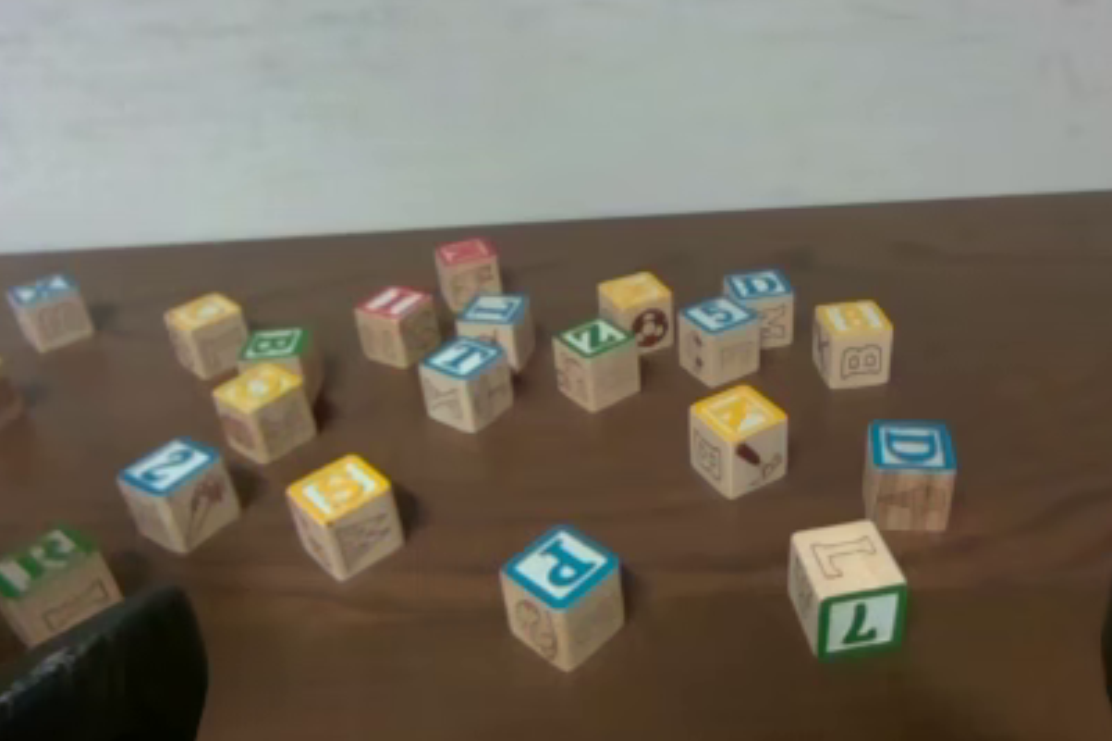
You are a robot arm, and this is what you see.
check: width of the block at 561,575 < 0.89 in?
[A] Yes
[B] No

B

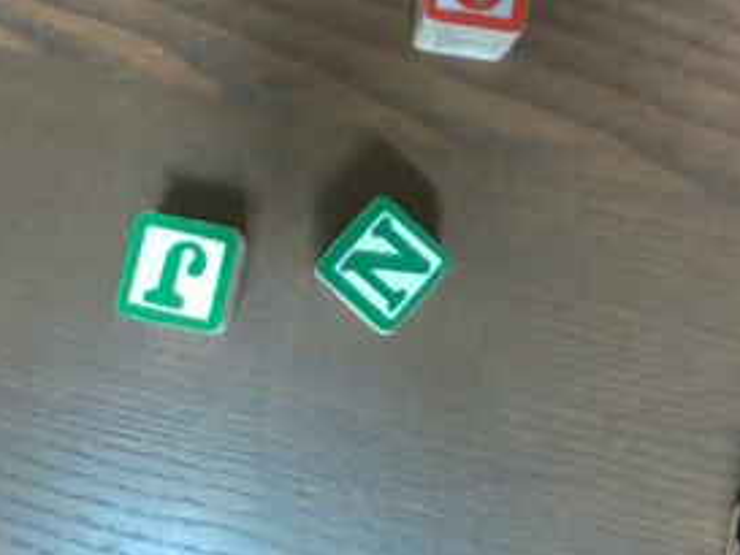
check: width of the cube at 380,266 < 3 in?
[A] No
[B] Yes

B

